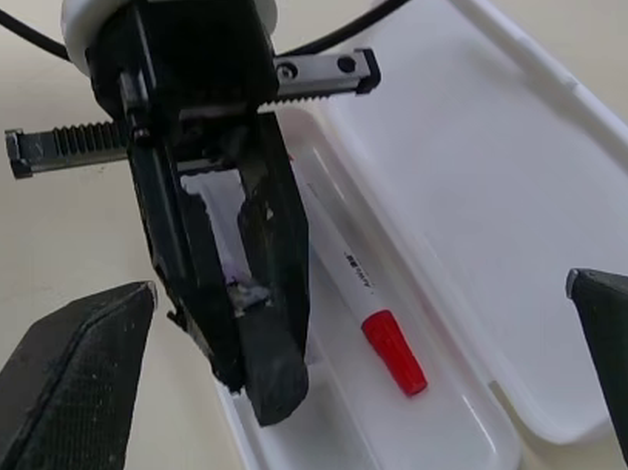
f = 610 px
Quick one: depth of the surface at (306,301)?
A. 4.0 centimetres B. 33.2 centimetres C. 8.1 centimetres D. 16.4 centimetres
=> D
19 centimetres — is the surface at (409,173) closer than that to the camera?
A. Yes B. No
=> B
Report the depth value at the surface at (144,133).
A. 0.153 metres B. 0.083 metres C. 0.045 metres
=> A
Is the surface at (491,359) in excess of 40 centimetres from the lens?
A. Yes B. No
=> B
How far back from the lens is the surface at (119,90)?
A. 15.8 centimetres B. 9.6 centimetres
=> A
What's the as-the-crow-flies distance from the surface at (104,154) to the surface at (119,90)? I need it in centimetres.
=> 2.0 centimetres
